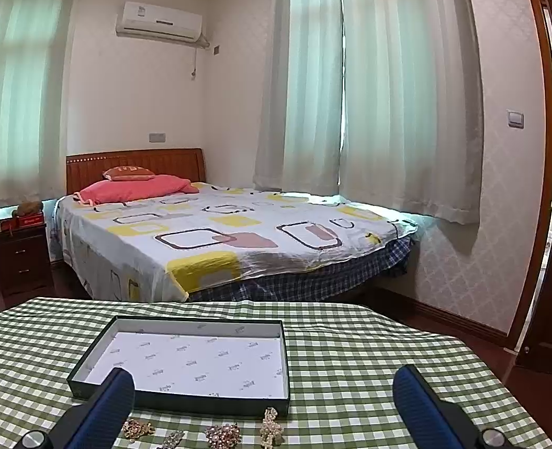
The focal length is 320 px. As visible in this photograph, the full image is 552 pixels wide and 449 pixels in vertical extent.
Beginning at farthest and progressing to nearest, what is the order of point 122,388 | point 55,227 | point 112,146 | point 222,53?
point 222,53 > point 112,146 > point 55,227 > point 122,388

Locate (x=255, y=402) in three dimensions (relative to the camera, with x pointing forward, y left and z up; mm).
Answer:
(369, 25, -228)

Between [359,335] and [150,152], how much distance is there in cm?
276.8

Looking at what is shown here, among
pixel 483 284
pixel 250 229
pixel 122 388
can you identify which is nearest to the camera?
pixel 122 388

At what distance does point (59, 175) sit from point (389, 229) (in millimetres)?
2423

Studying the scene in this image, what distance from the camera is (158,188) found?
2387 mm

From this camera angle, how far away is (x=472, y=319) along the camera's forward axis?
1550 millimetres

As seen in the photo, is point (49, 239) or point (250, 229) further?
point (49, 239)

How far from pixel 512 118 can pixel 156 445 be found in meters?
1.913

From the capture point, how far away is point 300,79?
7.024 ft

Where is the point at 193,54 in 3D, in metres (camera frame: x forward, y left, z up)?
(2.975, 0.828, 1.837)

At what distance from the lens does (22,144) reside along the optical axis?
6.273ft

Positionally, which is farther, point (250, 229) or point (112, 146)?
point (112, 146)

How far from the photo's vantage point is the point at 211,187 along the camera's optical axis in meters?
2.991

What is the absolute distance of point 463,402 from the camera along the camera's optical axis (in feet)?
1.290

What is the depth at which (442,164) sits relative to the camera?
1.547 metres

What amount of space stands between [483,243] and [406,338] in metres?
1.249

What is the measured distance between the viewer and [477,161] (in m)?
1.445

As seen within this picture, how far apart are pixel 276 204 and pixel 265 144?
0.711 m

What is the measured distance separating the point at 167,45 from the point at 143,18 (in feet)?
1.401

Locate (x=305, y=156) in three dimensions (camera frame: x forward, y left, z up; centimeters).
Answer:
(220.6, -20.4, 47.9)

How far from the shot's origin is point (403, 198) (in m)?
1.704
